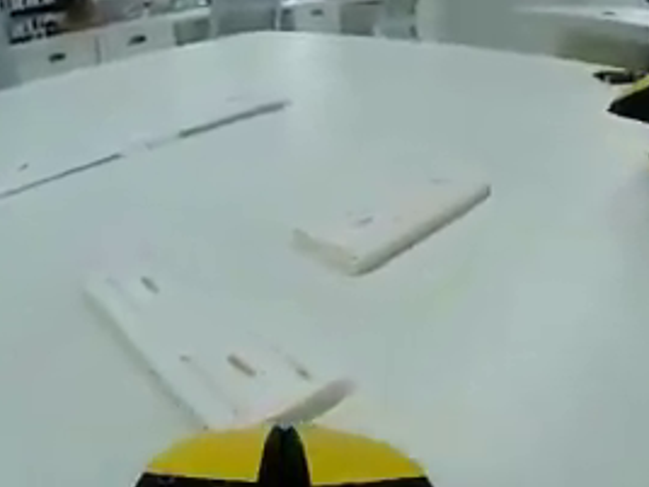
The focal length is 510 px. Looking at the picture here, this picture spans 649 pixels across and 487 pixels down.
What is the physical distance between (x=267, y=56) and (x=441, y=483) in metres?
0.73

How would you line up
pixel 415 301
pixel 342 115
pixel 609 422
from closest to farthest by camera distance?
pixel 609 422, pixel 415 301, pixel 342 115

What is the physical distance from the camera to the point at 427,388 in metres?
0.14

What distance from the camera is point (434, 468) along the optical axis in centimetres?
11.9

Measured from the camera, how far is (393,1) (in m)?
3.27

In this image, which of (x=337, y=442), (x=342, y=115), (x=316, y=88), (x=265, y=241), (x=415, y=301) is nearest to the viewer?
(x=337, y=442)

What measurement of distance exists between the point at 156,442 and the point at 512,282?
14.0 cm

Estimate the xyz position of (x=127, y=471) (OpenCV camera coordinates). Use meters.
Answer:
(-0.050, 0.061, 0.117)

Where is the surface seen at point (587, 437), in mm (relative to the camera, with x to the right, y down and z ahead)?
(73, 54, 121)

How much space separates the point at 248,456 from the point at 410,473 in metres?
0.03

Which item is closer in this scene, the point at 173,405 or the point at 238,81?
the point at 173,405

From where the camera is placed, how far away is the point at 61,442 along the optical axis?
0.12m

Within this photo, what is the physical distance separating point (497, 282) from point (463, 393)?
6.4cm

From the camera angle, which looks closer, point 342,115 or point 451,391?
point 451,391

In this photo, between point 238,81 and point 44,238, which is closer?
point 44,238

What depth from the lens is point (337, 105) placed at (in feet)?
1.49

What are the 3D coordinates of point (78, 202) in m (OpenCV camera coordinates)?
(-0.147, -0.023, 0.280)

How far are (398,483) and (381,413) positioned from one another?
51 mm

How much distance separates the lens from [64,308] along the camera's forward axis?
0.18 metres

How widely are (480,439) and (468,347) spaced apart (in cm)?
3.9

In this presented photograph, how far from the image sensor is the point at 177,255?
22.0cm

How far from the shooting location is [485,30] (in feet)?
14.45

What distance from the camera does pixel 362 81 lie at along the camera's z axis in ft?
1.83
